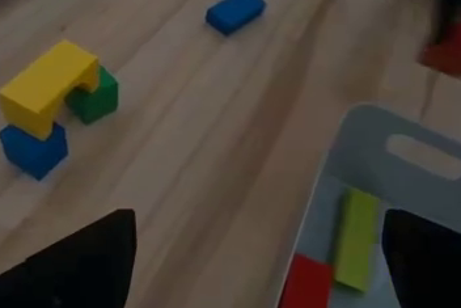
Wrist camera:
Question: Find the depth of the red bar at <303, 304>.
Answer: about 10.2 inches

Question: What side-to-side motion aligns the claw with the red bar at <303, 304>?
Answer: right by 1.5 inches

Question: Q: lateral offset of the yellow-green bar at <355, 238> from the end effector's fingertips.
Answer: right by 3.2 inches

